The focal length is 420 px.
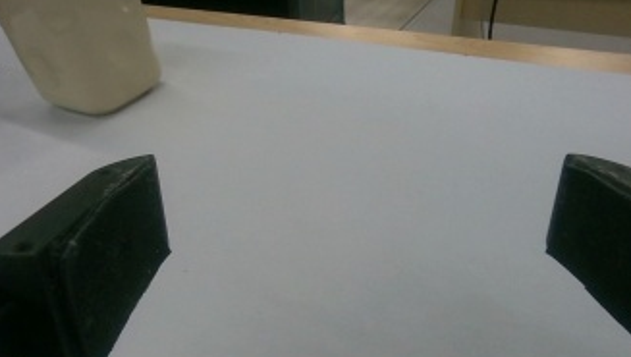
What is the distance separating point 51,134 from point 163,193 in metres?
0.136

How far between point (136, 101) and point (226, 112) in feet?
0.289

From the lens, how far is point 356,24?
2.552 metres

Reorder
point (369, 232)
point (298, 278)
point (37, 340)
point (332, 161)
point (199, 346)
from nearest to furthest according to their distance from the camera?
point (37, 340)
point (199, 346)
point (298, 278)
point (369, 232)
point (332, 161)

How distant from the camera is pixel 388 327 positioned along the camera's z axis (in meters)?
0.178

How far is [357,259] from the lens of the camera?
20.8cm

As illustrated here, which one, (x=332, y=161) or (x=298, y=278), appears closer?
(x=298, y=278)

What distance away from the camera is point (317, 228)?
0.746 ft

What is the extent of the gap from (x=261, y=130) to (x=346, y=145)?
6.6cm

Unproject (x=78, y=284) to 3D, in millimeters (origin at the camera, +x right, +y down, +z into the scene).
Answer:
(-36, 16, 64)

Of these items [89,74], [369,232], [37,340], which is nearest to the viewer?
[37,340]

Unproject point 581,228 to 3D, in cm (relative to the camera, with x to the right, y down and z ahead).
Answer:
(5.4, 1.0, 8.3)

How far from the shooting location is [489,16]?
1463mm

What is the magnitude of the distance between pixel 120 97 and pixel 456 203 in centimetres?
27.1

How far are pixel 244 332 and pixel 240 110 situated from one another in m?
0.198

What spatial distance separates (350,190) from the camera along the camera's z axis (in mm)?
251

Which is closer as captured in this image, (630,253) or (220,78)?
(630,253)

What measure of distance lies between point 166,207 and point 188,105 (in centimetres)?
12.8

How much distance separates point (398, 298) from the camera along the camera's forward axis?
0.619 ft

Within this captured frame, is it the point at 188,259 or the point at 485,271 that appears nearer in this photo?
the point at 485,271

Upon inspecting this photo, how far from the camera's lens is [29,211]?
0.843 feet

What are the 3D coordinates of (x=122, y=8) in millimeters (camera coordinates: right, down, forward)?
(-145, -127, 318)

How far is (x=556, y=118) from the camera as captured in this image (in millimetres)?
292
